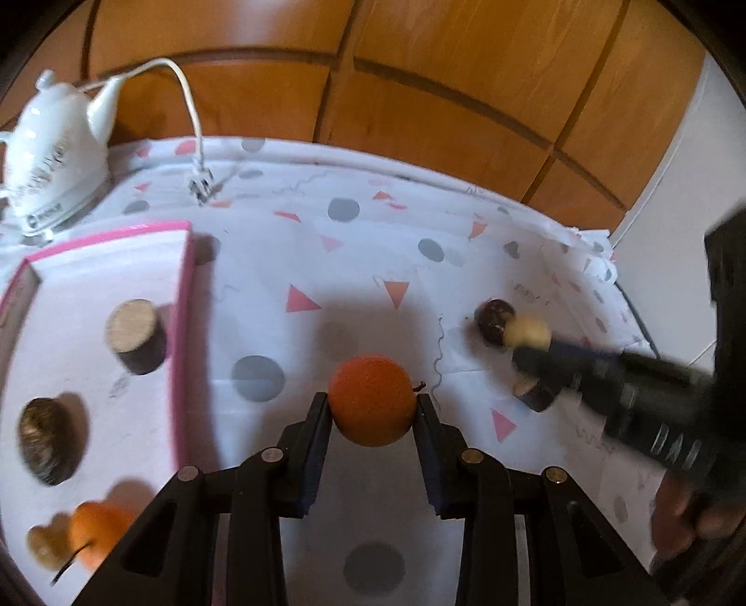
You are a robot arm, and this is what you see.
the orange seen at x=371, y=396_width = 33 millimetres
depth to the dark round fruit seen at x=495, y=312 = 230 millimetres
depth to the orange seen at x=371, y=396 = 105 millimetres
